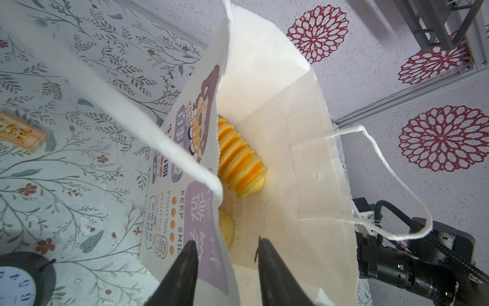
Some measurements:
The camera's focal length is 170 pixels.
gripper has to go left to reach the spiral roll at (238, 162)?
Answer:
No.
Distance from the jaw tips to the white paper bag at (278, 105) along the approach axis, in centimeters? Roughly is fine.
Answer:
Close to 16cm.
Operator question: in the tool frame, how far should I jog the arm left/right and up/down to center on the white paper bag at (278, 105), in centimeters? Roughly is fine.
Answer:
It's 7cm to the right and 4cm up.
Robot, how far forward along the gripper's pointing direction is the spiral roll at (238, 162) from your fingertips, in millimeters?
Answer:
Close to 139mm.
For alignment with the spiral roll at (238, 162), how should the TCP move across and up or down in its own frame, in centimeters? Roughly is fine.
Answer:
It's 1cm to the right and 3cm down.
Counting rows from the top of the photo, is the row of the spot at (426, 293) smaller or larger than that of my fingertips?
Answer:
The row number is larger for the spot at (426, 293).
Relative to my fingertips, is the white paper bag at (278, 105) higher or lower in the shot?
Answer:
In the shot, the white paper bag at (278, 105) appears higher than the fingertips.
